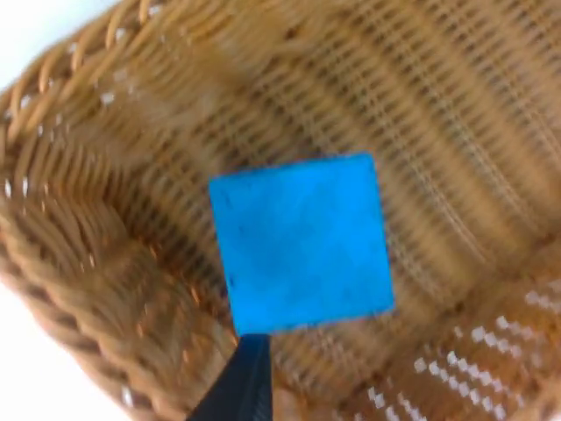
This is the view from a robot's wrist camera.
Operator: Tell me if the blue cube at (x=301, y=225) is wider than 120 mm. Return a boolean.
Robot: false
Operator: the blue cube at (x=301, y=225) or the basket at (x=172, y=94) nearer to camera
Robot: blue cube
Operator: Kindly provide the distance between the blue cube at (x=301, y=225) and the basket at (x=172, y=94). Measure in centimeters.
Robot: 7.7
